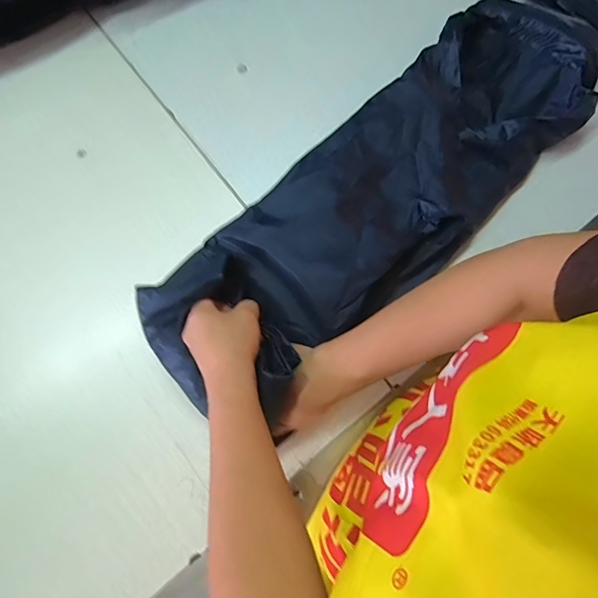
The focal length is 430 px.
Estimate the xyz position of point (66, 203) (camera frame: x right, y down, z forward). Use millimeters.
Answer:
(-282, -118, 531)

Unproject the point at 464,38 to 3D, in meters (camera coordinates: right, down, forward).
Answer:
(0.216, -0.340, 0.532)

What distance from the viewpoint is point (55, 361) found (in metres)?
0.494

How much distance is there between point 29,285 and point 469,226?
0.513 meters

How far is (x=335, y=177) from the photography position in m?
0.475

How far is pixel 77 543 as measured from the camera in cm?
46.0

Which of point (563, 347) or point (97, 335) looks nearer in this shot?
point (563, 347)

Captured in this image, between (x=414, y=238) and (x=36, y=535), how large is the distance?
501mm

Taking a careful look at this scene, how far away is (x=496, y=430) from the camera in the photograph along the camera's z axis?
0.682 feet

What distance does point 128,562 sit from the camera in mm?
453

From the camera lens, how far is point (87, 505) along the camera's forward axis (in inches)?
18.35

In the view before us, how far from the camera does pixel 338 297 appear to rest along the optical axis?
1.475 ft

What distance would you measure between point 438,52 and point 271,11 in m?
0.252

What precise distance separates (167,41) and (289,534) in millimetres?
617

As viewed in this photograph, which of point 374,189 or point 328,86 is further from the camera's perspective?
point 328,86

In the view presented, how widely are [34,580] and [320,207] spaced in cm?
47.4

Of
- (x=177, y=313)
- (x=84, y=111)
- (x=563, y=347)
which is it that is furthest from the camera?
(x=84, y=111)

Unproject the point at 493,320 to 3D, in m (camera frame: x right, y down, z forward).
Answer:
(0.159, 0.017, 0.344)

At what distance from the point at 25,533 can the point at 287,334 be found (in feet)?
1.087

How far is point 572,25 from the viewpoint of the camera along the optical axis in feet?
1.669

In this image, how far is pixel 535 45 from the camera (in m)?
0.525

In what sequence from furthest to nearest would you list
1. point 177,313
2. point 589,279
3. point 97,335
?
point 97,335
point 177,313
point 589,279
